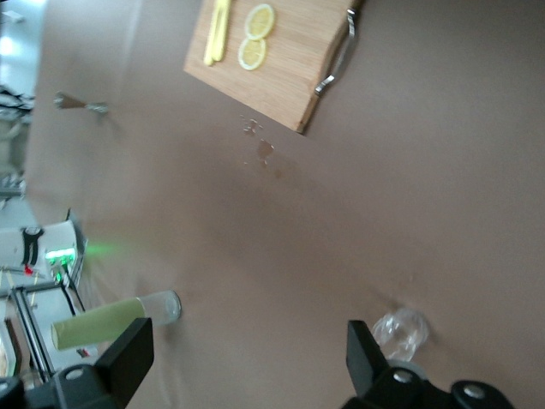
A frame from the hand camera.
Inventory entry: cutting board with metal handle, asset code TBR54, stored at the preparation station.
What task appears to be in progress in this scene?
Possibly preparing a drink.

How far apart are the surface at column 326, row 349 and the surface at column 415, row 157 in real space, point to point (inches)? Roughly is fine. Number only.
12

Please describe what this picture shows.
The picture shows a brown tabletop with a wooden board holding lemon slices and a yellow utensil, a clear glass item, a green cylindrical item with a clear end, a few drops of liquid, black gripper fingers at the lower edge and a white robot arm with a green light at the left.

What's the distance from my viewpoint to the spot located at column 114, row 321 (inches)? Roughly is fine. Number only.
24

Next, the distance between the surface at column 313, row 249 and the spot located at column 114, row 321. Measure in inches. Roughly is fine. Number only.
16

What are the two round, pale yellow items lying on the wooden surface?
They appear to be lemon slices.

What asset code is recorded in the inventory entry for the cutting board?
The recorded asset code is TBR54.

